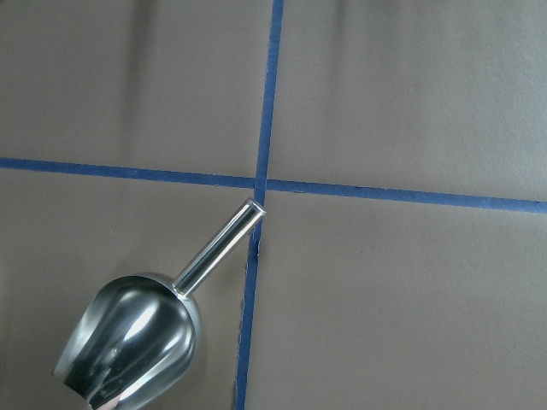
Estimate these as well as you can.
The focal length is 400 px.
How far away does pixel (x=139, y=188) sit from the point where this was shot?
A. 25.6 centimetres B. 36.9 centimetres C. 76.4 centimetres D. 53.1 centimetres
B
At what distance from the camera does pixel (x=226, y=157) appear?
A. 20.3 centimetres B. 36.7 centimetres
B
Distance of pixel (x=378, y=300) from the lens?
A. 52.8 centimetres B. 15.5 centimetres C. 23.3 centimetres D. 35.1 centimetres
D
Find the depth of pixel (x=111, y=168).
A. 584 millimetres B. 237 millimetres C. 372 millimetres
C
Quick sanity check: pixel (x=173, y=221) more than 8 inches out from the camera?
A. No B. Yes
B
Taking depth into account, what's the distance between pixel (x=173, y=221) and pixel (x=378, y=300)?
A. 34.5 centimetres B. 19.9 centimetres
B
